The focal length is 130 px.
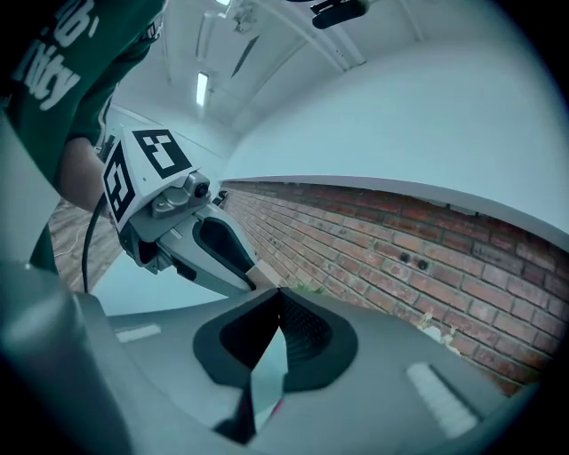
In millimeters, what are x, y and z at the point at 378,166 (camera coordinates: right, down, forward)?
(391, -237, 469)

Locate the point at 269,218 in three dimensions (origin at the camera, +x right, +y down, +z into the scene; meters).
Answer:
(-0.126, -0.049, 1.189)

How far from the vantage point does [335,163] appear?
65.7 cm

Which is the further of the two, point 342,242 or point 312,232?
point 312,232

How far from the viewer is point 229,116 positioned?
3.213m

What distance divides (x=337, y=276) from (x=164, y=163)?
669 mm

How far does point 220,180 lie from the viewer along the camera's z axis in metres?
3.605

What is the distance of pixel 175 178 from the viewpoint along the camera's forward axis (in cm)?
10.1

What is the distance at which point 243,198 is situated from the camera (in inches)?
75.92

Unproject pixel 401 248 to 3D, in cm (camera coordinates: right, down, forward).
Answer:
(45.2, 9.5, 41.9)

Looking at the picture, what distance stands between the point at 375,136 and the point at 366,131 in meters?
0.078

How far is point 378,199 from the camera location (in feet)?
1.791

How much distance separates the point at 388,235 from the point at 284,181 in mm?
910

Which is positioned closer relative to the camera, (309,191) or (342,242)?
(342,242)

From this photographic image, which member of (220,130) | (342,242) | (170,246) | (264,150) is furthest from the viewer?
(220,130)

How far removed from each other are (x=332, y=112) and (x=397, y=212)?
89.7 cm

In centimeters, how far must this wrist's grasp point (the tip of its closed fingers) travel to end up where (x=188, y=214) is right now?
11.4

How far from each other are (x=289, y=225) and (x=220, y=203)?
7.804ft

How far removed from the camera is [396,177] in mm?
399

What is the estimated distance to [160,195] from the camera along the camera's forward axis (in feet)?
0.317

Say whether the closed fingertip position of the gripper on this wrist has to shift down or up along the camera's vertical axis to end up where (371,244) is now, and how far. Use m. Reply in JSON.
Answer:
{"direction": "down", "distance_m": 0.037}

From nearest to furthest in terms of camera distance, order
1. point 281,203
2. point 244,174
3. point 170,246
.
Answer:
point 170,246, point 281,203, point 244,174

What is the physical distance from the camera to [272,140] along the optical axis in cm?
152.4

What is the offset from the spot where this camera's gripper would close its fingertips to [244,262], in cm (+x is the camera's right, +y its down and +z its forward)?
(-4.0, -0.7, 4.5)

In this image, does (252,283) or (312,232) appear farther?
(312,232)

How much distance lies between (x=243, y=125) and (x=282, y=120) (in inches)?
106.70

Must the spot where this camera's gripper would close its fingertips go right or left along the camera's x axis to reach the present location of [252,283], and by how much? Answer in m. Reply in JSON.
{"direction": "left", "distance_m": 0.026}
